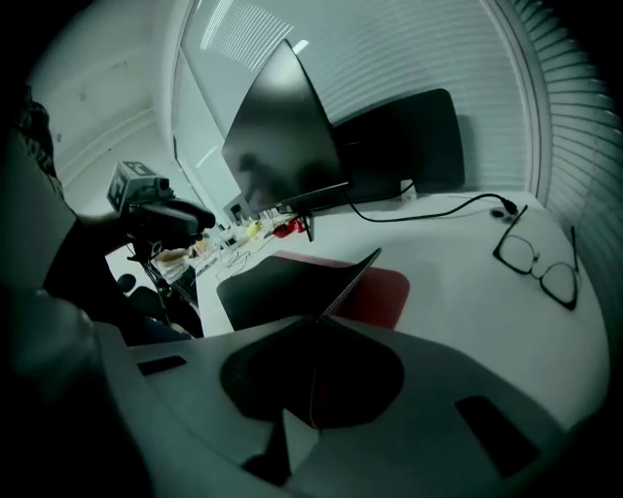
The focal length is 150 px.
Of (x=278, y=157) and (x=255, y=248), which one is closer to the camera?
(x=278, y=157)

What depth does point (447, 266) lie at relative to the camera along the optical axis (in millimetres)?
171

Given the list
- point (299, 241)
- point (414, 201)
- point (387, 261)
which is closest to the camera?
point (387, 261)

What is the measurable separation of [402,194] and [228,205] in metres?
1.45

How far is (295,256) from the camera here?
39.0cm

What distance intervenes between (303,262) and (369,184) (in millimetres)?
307

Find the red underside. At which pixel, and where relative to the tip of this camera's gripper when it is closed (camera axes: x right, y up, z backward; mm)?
(379,292), offset (98, -13, -84)

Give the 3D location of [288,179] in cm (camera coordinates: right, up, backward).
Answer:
(-7.6, 19.2, -40.4)

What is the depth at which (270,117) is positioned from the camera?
11.60 inches

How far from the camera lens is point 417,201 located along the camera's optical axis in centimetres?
33.8

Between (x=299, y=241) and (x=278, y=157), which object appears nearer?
(x=278, y=157)

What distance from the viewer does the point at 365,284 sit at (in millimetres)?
212

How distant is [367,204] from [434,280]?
13.40 inches

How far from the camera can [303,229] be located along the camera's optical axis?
516mm

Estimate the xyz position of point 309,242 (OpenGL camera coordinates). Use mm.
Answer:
(-16, 7, -423)

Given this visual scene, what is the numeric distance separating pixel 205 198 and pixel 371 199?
8.324 ft

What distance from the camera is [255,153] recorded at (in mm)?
423

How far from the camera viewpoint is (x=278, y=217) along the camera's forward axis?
2.873ft
